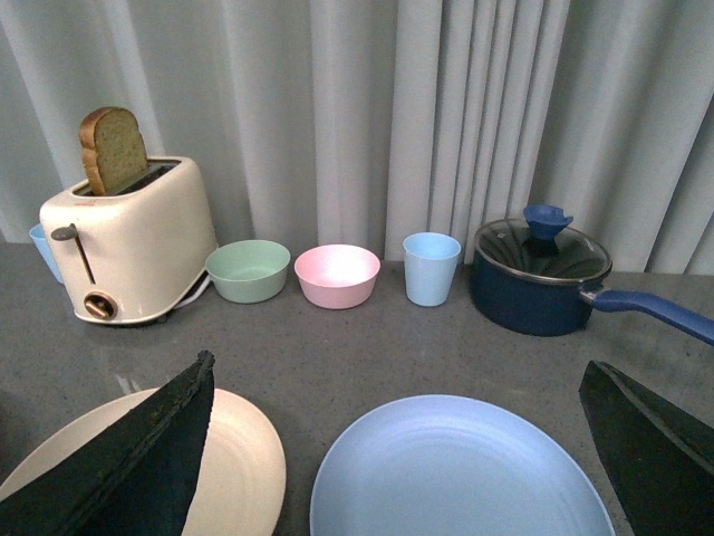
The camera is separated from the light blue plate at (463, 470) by 381 millimeters.
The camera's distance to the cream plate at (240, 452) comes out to 387 millimeters.
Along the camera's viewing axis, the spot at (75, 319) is 568 millimeters out.
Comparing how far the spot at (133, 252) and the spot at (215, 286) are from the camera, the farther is the spot at (215, 286).
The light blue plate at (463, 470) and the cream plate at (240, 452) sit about 194 millimeters from each other.
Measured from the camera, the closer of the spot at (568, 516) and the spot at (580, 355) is the spot at (568, 516).
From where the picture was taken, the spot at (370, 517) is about 345 millimeters away.
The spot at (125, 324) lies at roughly 536 millimeters from the camera.
